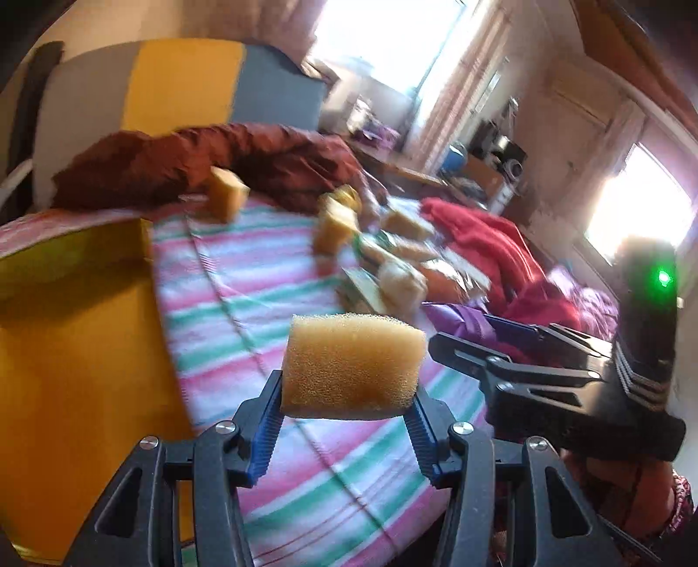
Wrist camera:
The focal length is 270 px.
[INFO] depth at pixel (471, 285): 35.3 cm
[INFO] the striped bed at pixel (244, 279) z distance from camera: 27.2 cm
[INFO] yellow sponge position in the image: (352, 367)
